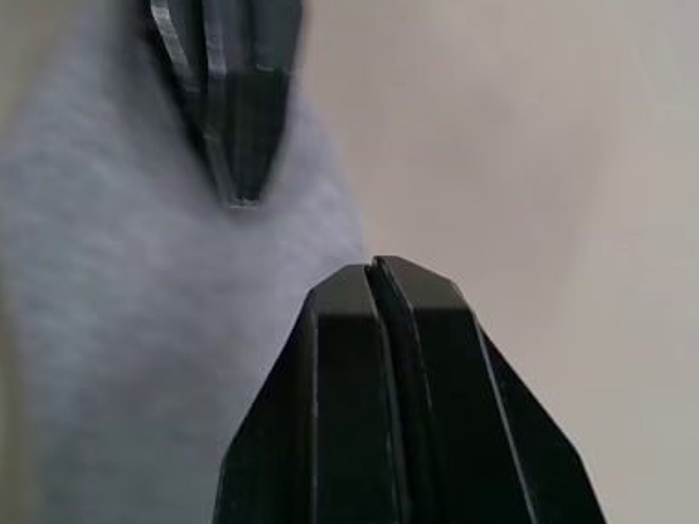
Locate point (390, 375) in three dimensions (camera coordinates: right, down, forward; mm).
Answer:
(4, 11, 69)

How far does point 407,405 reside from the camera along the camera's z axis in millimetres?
67

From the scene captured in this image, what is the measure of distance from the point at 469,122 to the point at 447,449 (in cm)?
13.8

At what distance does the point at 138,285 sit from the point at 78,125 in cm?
3.8

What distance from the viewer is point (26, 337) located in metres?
0.123

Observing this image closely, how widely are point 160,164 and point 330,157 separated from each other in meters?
0.038

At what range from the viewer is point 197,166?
15.0 cm

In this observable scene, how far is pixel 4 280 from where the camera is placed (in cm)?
12.7

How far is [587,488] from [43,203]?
10.9 cm

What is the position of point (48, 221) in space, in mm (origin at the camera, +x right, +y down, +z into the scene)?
(-56, -7, 133)

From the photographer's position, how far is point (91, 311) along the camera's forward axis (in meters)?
0.126

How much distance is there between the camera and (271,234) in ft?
0.481

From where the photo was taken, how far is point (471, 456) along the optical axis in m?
0.062

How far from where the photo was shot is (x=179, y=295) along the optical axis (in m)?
0.132

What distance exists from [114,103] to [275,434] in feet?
0.346

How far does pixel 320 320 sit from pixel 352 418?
0.50 inches

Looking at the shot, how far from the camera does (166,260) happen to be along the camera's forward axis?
0.136 metres

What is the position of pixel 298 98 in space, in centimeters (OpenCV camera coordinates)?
(-1.2, -3.7, 16.2)
